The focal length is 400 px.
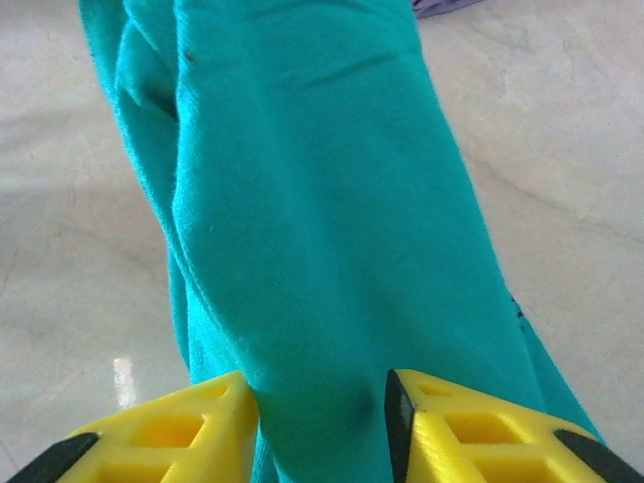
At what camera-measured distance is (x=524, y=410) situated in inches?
2.73

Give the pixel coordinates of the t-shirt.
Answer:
(302, 200)

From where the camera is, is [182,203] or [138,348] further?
[138,348]

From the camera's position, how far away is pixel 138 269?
0.256m

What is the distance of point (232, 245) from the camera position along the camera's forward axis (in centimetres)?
7.5

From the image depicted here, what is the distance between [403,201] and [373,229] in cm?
1.1

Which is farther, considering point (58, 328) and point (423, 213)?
point (58, 328)

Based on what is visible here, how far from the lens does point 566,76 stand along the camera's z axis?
0.309 m

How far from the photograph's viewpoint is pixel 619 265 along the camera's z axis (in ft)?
0.772

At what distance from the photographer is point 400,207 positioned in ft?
0.326

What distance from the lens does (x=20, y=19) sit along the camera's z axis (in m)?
0.395

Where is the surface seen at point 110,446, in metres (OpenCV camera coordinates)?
(-0.032, 0.031, 0.060)

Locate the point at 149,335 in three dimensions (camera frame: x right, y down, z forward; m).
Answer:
(-0.100, 0.055, 0.235)

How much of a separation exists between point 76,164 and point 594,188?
37.2cm

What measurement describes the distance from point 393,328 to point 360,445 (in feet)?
0.093

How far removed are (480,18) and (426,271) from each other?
1.120ft

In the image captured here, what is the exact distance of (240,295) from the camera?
0.077 metres
